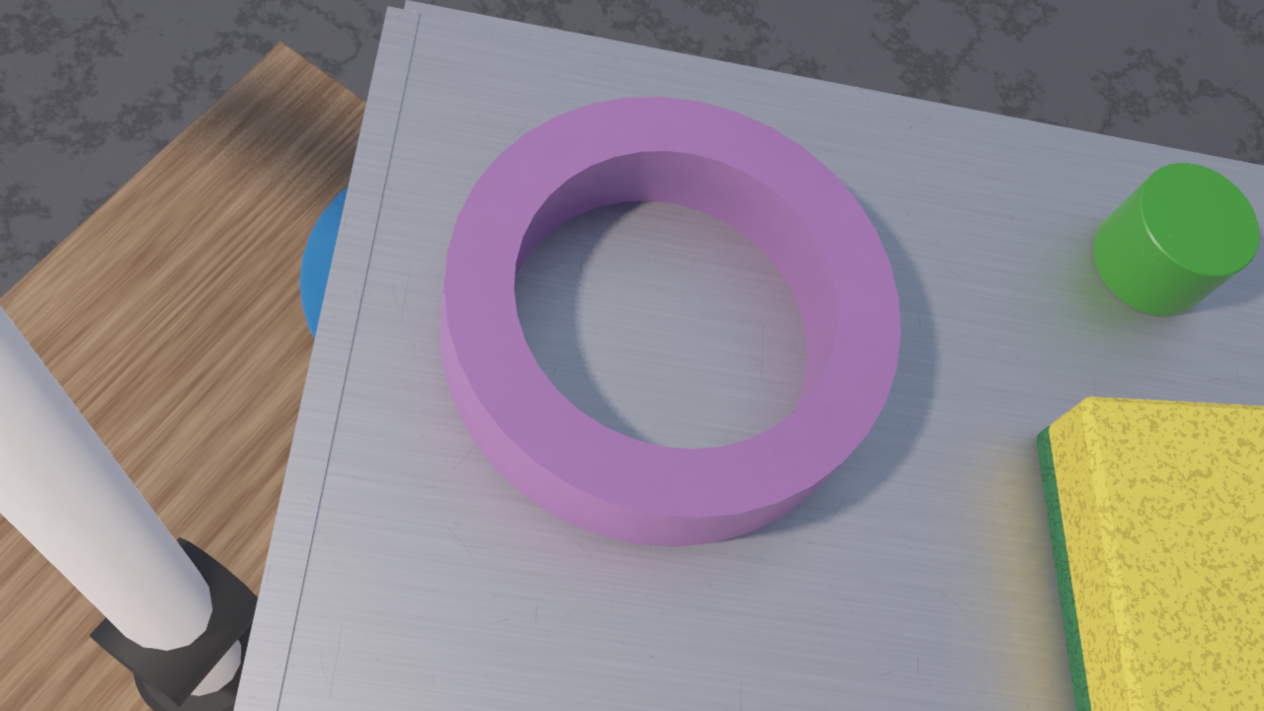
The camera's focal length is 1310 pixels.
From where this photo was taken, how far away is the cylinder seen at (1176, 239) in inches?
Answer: 13.0 inches.
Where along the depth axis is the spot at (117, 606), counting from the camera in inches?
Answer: 20.9 inches.
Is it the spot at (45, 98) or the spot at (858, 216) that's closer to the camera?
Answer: The spot at (858, 216).
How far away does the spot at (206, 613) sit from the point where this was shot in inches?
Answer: 23.2 inches.
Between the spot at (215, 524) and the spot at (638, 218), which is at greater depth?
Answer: The spot at (215, 524).
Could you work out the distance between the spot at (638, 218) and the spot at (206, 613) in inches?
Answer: 13.9 inches.
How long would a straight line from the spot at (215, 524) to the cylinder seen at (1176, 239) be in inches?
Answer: 22.8 inches.
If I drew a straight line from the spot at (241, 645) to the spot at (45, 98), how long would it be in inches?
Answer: 50.8 inches.
